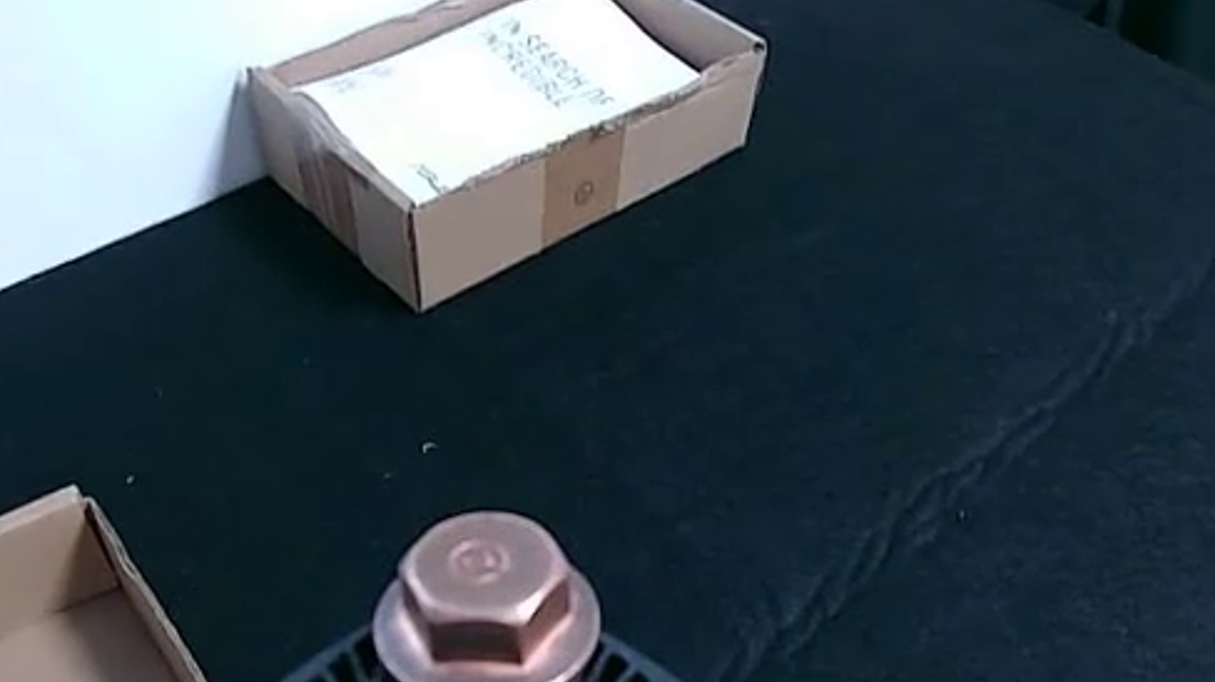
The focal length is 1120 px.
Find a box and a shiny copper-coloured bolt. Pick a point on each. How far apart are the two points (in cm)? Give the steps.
Box: at (436, 247), depth: about 48.0 cm
Shiny copper-coloured bolt: at (486, 625), depth: about 10.8 cm
Difference across the image: about 11.9 cm
Depth difference = 48.0 - 10.8 = 37.2 cm
Straight-line distance = sqrt(difference across the image^2 + depth difference^2) = sqrt(11.9^2 + 37.2^2) = 39.1 cm
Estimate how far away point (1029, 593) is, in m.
0.399
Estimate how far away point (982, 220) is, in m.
0.536
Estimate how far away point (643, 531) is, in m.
0.415
